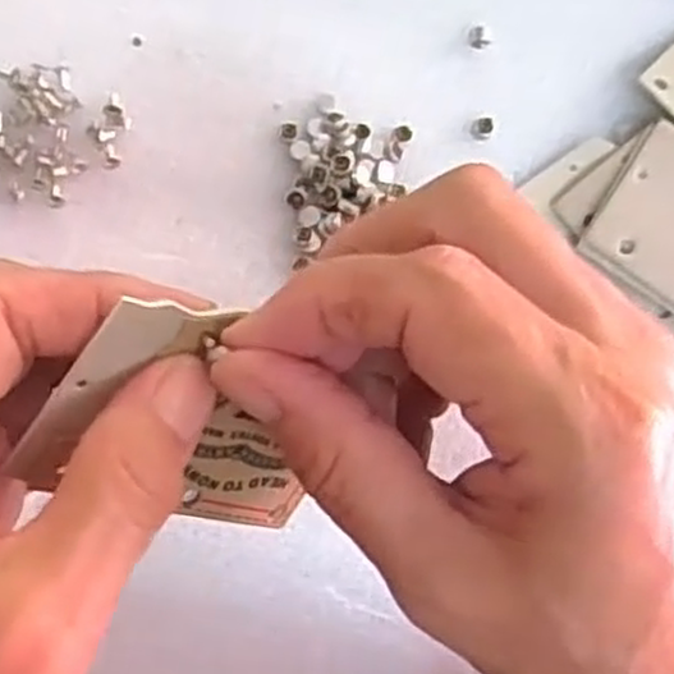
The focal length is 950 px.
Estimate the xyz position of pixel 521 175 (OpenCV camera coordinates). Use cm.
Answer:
(5.9, -5.1, 32.0)

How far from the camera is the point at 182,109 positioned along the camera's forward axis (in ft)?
0.98

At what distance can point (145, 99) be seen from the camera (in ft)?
0.97

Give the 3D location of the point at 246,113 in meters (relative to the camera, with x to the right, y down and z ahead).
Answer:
(-0.029, -0.070, 0.304)

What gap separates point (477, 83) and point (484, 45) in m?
0.01

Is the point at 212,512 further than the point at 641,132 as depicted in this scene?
No

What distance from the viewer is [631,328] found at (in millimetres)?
182

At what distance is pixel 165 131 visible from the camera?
0.973 feet

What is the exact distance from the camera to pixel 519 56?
0.33 meters

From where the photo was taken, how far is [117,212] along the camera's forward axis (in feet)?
0.95

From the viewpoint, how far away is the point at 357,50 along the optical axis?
0.32 metres

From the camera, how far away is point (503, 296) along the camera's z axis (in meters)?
0.17

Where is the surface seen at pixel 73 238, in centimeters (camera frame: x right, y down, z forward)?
(-8.0, -3.0, 28.4)

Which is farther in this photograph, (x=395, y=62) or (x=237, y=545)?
(x=395, y=62)

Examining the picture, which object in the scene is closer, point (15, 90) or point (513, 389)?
point (513, 389)

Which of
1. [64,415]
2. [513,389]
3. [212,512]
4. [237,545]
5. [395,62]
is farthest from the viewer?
[395,62]

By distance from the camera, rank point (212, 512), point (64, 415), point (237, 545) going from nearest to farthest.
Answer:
point (64, 415) < point (212, 512) < point (237, 545)

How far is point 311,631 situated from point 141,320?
0.420ft

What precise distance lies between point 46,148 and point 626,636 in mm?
210

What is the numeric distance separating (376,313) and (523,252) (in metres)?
0.03

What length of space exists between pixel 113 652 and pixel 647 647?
152 millimetres

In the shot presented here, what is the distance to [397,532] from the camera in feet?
0.61

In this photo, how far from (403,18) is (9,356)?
0.20 meters
